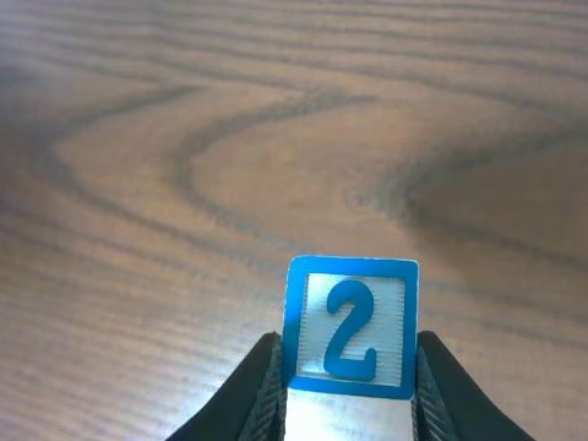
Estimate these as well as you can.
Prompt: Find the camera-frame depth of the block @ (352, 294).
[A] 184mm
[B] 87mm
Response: B

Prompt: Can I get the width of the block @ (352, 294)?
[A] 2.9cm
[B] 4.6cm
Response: A

